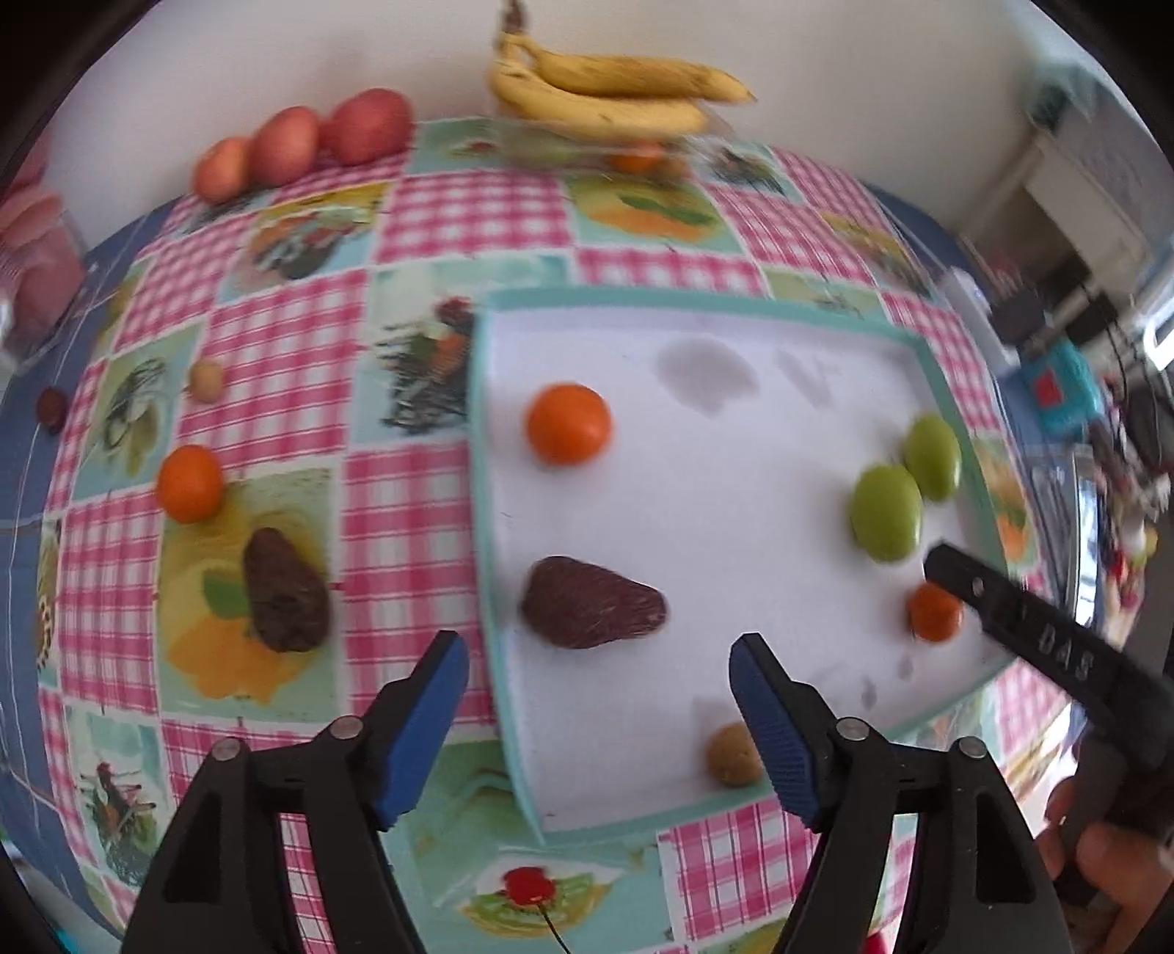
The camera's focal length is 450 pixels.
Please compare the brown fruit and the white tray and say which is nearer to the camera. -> The brown fruit
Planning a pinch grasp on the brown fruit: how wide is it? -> 3.1cm
